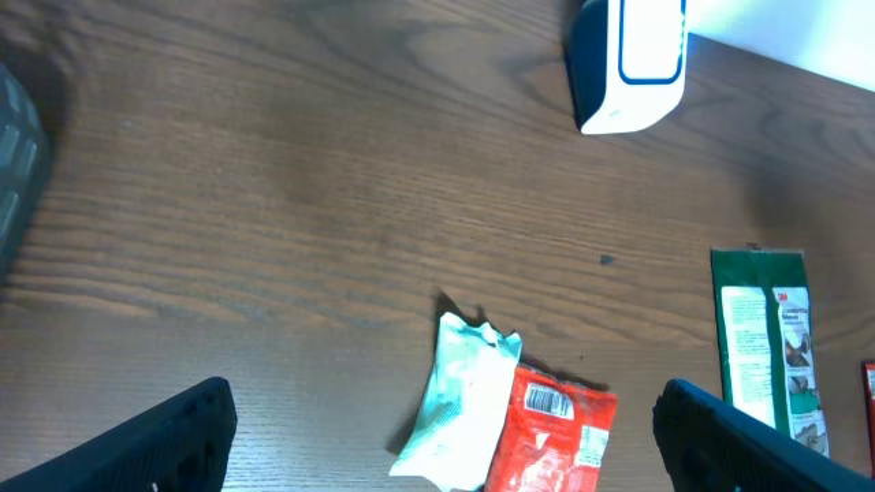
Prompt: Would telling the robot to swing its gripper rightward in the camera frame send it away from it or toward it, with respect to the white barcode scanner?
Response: toward it

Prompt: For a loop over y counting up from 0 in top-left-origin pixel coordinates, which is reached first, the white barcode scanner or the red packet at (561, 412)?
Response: the white barcode scanner

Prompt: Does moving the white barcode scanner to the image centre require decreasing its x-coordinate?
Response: yes

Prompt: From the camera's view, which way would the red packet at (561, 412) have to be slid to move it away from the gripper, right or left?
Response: right

